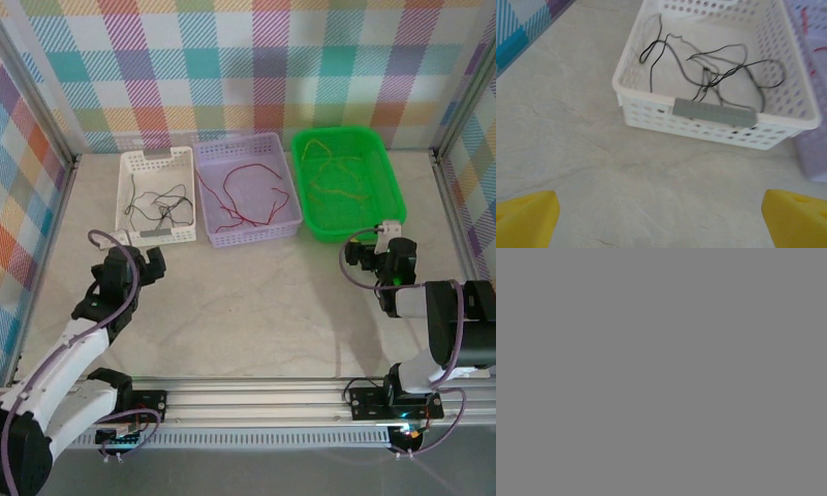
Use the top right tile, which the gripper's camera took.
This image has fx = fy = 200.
length estimate for the grey label at pixel (713, 113) - 3.0 in.
distance from the grey label at pixel (713, 113) to the white basket at pixel (647, 99) - 2.5 in.
the grey label at pixel (713, 113) breadth - 0.6 in.
